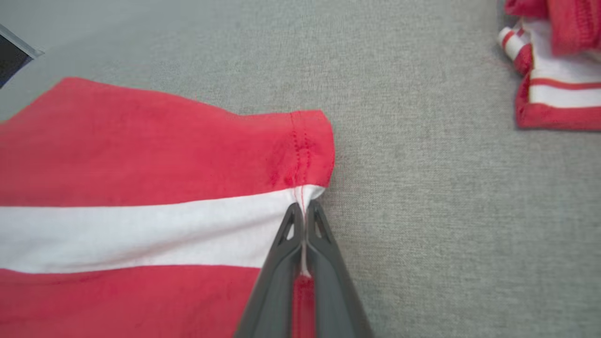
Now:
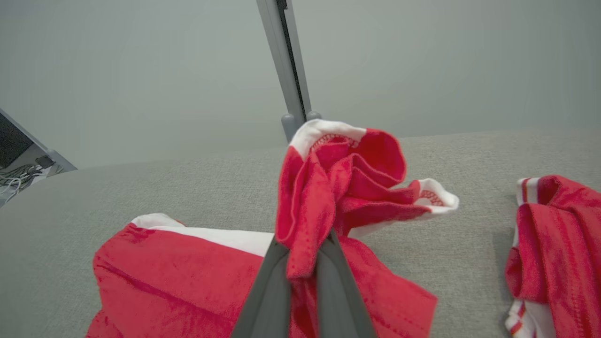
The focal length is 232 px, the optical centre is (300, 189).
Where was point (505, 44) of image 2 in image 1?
out of view
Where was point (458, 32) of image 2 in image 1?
out of view
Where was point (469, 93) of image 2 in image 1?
out of view
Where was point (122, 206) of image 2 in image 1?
[110, 43]
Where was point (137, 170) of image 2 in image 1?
[120, 19]
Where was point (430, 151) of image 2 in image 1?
out of view
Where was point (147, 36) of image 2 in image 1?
out of view
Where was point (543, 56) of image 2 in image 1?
out of view
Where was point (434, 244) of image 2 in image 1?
out of view
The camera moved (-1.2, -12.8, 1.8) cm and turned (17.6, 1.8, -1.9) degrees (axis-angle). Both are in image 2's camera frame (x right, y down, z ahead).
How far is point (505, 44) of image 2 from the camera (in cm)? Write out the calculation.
Same point in image 1: out of view, so can't triangulate
Depth by eye ≈ 43.9 cm
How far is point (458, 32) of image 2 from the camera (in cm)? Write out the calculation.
Same point in image 1: out of view, so can't triangulate
Depth by eye ≈ 44.0 cm
